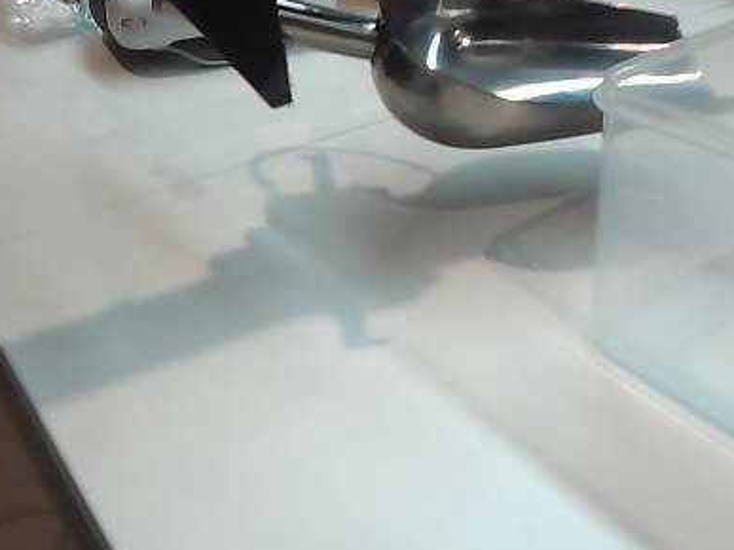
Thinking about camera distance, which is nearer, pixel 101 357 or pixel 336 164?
pixel 101 357

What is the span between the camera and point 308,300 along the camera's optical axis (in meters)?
0.38

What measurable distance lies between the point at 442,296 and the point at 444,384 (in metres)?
0.06

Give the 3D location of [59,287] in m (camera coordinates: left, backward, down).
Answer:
(0.145, -0.405, 0.006)

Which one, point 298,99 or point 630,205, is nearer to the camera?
point 630,205

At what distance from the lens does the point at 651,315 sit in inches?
12.83

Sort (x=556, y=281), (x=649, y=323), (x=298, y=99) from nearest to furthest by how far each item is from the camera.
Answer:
(x=649, y=323) → (x=556, y=281) → (x=298, y=99)

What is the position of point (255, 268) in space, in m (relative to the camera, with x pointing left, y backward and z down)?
(0.053, -0.407, -0.003)

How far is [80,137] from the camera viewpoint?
1.819 feet

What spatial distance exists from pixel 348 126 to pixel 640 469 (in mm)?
314

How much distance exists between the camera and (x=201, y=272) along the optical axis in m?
0.41

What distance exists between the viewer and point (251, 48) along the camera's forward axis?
1.235 ft

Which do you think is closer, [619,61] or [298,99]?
[619,61]

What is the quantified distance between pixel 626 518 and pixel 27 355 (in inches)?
9.73

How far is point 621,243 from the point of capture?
12.45 inches

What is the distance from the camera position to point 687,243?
0.978ft

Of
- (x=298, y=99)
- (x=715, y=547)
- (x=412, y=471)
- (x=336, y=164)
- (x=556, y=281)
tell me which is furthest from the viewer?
(x=298, y=99)

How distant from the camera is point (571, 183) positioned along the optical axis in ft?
1.49

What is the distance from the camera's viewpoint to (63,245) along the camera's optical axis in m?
0.44

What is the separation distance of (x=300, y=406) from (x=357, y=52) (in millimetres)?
168

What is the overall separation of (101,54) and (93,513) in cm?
49.5

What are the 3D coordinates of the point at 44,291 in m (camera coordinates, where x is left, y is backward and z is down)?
(0.151, -0.403, 0.008)

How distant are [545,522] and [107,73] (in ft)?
1.68
